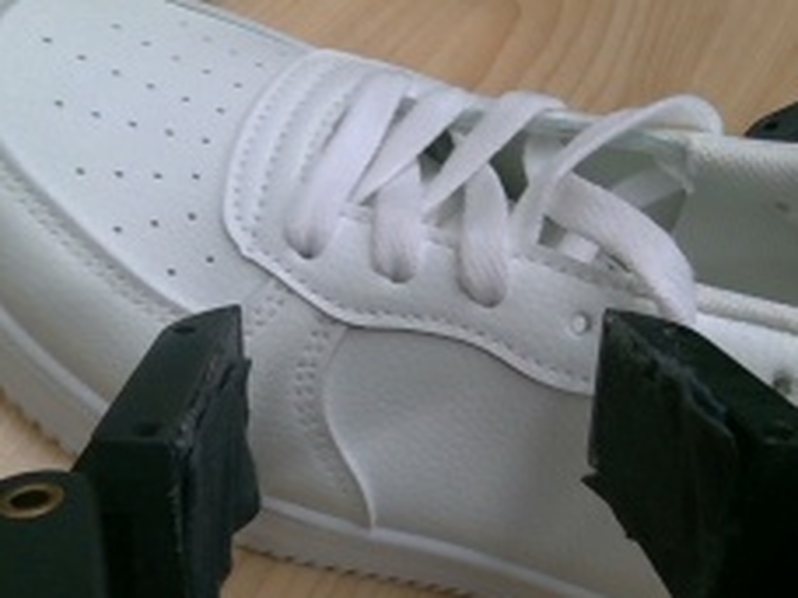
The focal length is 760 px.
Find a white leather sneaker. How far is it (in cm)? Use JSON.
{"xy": [159, 166], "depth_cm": 14.3}
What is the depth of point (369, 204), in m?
0.140
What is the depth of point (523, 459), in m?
0.145
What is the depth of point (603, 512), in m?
0.150
